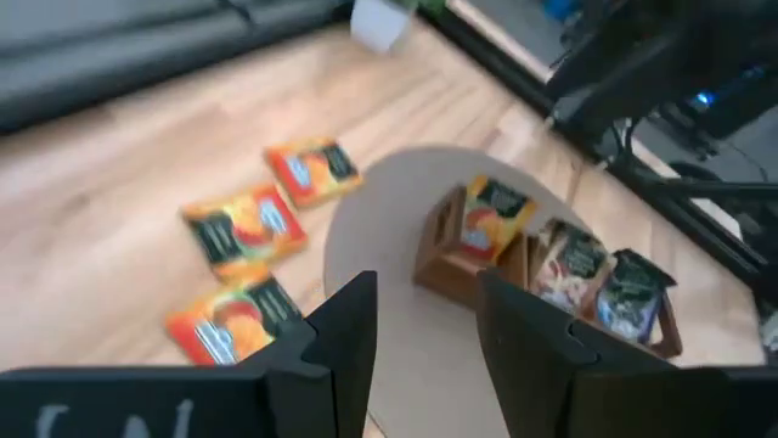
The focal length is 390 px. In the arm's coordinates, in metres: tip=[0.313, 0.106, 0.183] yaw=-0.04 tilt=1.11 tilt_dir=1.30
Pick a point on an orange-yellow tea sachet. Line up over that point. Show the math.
Orange-yellow tea sachet: at (314, 169)
Going straight down, the gripper lands at: (282, 437)
Offset right in the picture ~ -0.015 m (measured parallel to the ground, though from here the point appears right of the landing spot)
Offset up in the picture ~ 0.217 m
Picture right, in the arm's axes = (cos(yaw), sin(yaw)) = (cos(-0.04), sin(-0.04)) = (0.999, -0.040)
Picture up, in the arm's axes = (-sin(yaw), cos(yaw)) = (0.040, 0.999)
Move = offset right * picture right + offset up * picture up = -0.015 * (0.999, -0.040) + 0.217 * (0.040, 0.999) = (-0.006, 0.217) m
New position = tip + move = (0.313, 0.106) + (-0.006, 0.217) = (0.307, 0.323) m
Length of the move = sqrt((-0.006)**2 + 0.217**2) = 0.217 m
Lined up already (within 0.02 m)? 0.217 >= 0.02, so no
